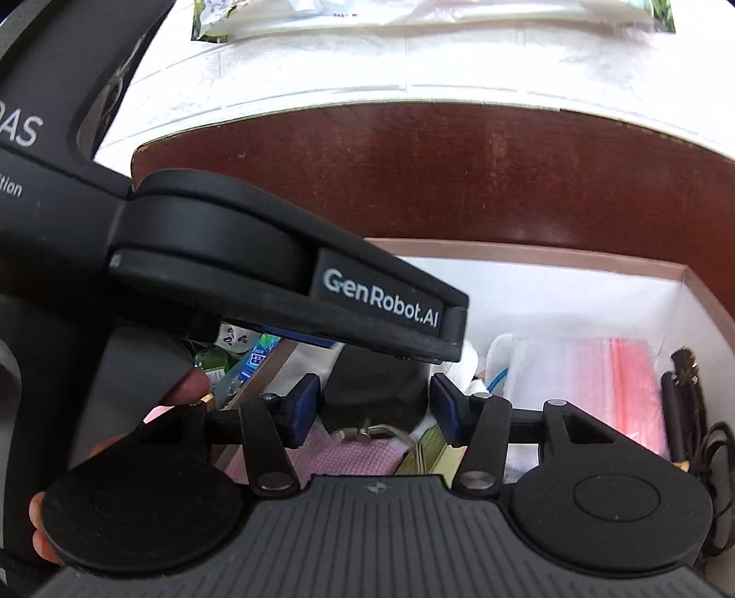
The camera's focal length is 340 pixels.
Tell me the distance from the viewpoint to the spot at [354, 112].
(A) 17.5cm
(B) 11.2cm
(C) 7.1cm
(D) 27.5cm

D

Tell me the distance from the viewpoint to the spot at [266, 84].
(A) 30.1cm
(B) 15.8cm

A

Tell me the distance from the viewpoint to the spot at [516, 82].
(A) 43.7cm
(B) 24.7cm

B

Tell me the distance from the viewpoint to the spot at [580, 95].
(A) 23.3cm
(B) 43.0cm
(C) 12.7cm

A

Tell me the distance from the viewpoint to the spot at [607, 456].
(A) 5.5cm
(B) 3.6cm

A

